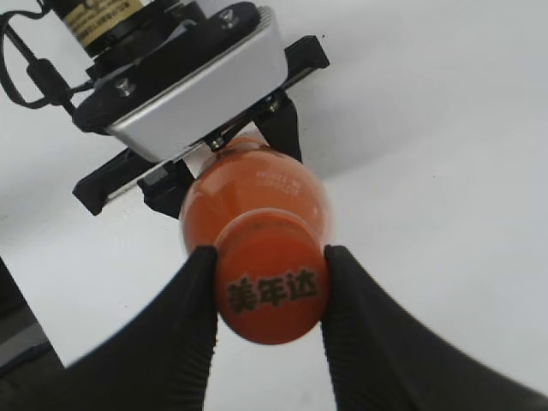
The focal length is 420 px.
Where in the image can you see the orange cap? If something is missing from the image, reply "none".
Answer:
(271, 295)
